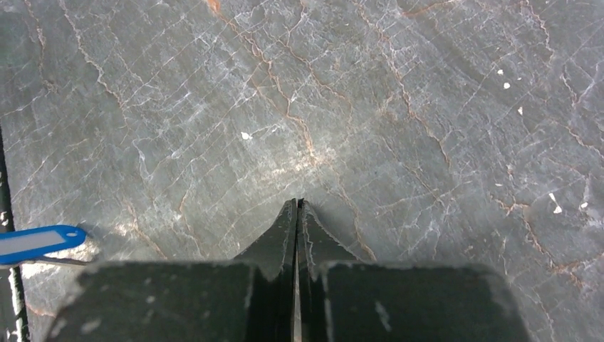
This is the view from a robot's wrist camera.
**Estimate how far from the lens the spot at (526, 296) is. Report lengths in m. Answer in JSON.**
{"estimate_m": 0.132}

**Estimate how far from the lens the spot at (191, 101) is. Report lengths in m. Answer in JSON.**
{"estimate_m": 0.178}

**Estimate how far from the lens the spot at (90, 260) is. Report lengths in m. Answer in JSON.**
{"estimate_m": 0.177}

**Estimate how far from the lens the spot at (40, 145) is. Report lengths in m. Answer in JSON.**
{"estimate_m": 0.195}

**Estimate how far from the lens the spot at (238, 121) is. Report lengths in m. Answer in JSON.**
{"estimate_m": 0.170}

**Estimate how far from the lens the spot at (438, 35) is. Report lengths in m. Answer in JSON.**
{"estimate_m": 0.155}

